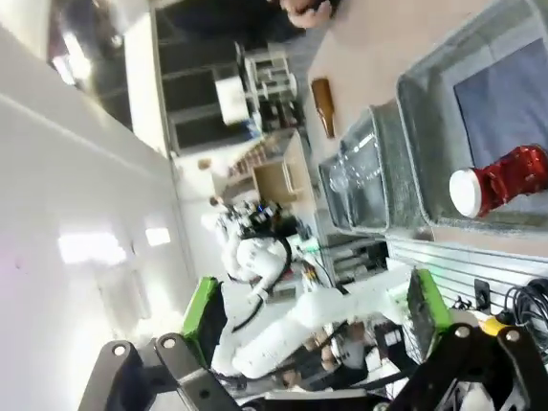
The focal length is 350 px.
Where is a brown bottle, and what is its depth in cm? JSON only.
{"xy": [323, 103], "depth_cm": 106.0}
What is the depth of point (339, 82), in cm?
96.9
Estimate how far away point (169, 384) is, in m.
0.094
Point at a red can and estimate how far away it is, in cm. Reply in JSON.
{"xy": [479, 190], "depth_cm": 30.0}
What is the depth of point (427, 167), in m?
0.491
